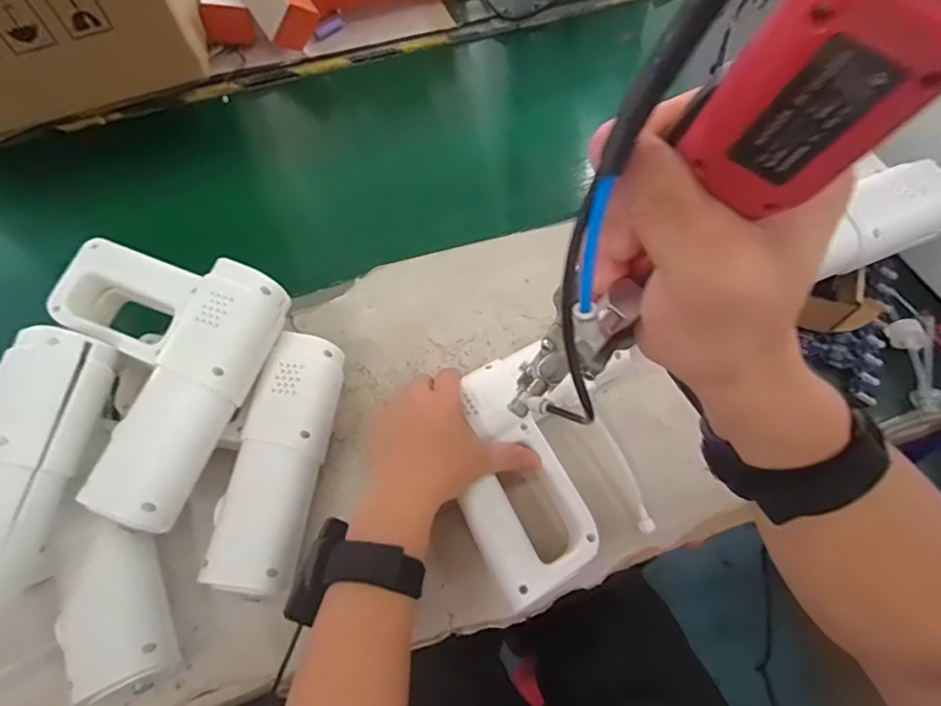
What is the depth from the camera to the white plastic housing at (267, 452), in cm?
44.1
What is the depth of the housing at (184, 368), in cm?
42.9
